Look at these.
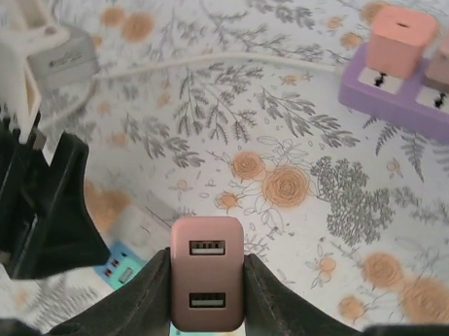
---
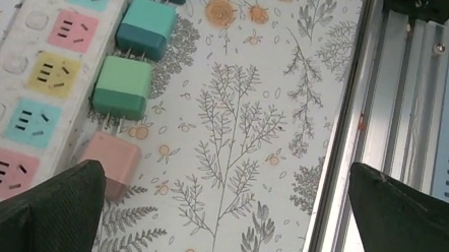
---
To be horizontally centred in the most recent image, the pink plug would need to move right.
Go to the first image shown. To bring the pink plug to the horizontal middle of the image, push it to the left.
